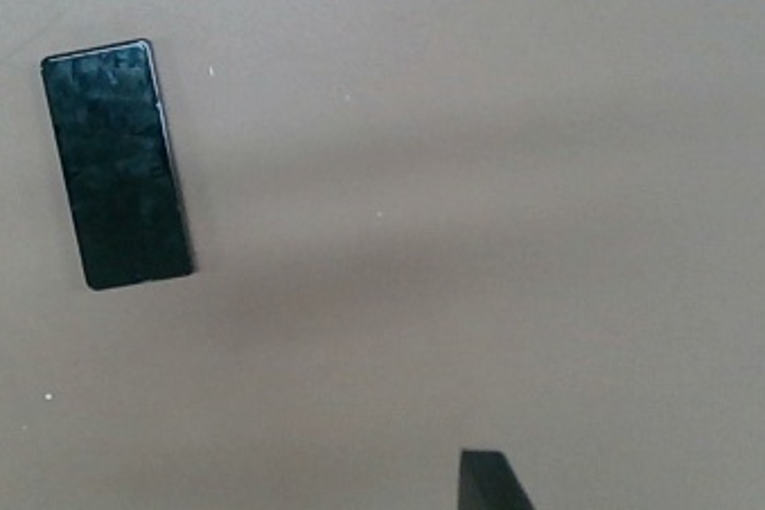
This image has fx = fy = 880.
Prompt: How long is the black phone at x=104, y=98 at its longest point (cm)? Round it. Write numbers in words.
Response: sixteen centimetres

Prompt: Width of the black phone at x=104, y=98 please. Report lengths in cm. Round it. Write numbers in words.
Response: seven centimetres

Prompt: Need depth of the black phone at x=104, y=98 from the camera. Report lengths in cm. Round it. Write numbers in words.
Response: fifty-seven centimetres

